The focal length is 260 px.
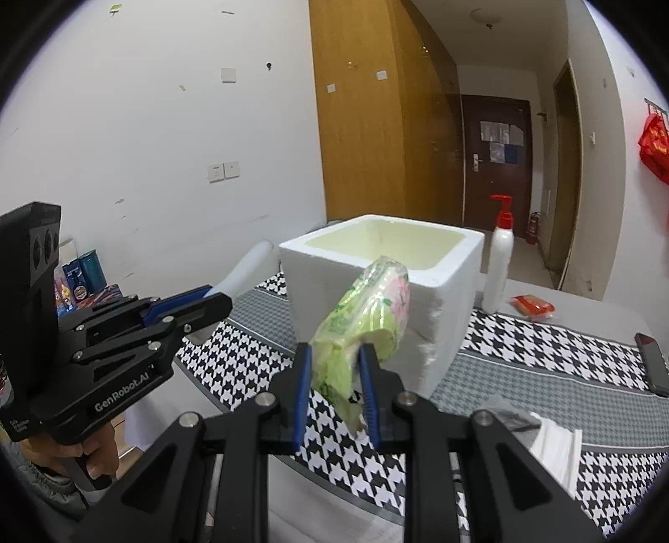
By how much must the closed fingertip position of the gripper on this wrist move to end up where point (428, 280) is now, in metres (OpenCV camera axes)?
(0.064, -0.039, 0.042)

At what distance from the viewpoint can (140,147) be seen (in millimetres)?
693

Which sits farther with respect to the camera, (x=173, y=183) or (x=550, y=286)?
(x=550, y=286)

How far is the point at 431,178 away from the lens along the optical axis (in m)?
1.78

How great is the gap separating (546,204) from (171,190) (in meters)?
3.64

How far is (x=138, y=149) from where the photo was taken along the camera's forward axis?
0.69 meters

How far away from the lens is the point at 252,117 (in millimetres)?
1082

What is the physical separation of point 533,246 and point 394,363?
3.62 meters

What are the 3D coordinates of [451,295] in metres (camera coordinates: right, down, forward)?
(0.091, 0.009, 0.185)

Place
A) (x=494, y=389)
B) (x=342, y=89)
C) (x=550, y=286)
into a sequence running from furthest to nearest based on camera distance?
(x=550, y=286)
(x=342, y=89)
(x=494, y=389)

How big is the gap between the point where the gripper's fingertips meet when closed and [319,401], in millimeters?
177

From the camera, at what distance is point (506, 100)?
2.23m

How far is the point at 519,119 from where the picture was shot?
2.25 meters

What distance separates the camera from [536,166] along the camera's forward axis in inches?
95.41

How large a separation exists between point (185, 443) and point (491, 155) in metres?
3.99

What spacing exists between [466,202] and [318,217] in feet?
8.94

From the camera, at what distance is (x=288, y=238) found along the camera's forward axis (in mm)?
1525

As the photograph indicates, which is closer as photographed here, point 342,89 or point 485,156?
point 342,89

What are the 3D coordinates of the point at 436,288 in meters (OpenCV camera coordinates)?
(0.069, 0.003, 0.164)

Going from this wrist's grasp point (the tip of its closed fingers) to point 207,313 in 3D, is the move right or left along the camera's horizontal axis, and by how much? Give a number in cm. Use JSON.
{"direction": "left", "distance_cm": 8.1}

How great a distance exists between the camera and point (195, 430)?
2.32 inches

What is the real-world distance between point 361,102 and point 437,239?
4.596 feet

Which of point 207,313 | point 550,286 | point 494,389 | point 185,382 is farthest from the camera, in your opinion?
point 550,286

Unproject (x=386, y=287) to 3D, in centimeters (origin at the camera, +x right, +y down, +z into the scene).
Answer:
(2.7, 0.2, 13.3)

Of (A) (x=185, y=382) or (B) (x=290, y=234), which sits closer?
(A) (x=185, y=382)

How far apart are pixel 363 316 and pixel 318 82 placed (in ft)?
5.96

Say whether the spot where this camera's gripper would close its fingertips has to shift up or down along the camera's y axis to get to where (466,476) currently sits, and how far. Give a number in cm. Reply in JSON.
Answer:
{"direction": "down", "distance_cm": 2.2}
